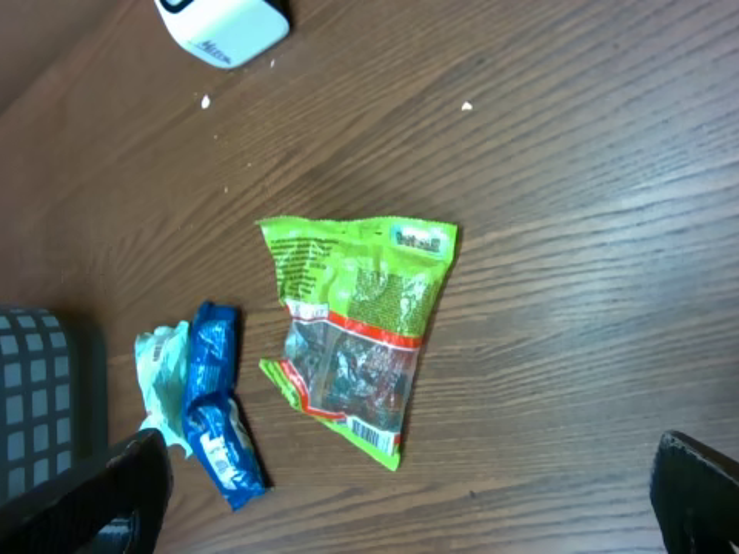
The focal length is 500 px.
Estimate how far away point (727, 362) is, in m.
0.270
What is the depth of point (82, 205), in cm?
59.9
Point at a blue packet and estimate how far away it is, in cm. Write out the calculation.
Location: (216, 433)
Edge pixels: (200, 306), (232, 509)
Size in pixels = sqrt((232 - 200)**2 + (509 - 306)**2) = 206 px
True size ~ 19.3 cm
Distance = focal length * true size / size in pixels = 500 * 19.3 / 206 = 46.8 cm
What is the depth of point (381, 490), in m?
0.391
